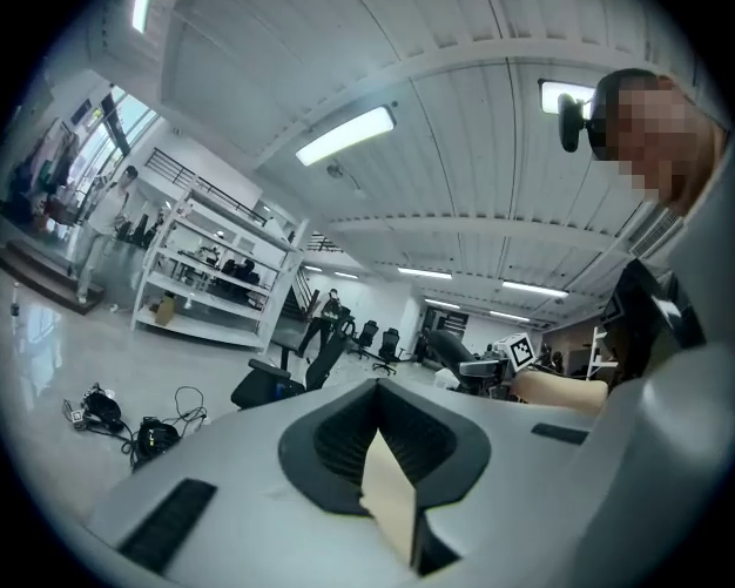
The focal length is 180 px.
(1) Can you tell me whether the spot at (x=373, y=328) or the spot at (x=491, y=283) is closer to the camera?
Solution: spot at (x=491, y=283)
(2) For the log: distance between the spot at (x=491, y=283) and the spot at (x=508, y=277)? I need it in feet. Number only.
Solution: 1.6
(3) closest to cam between the spot at (x=326, y=188) and the spot at (x=508, y=277)?
Solution: spot at (x=326, y=188)
(4) Of the two, the spot at (x=501, y=367) and the spot at (x=454, y=227), which is closest to the camera?
Solution: spot at (x=501, y=367)
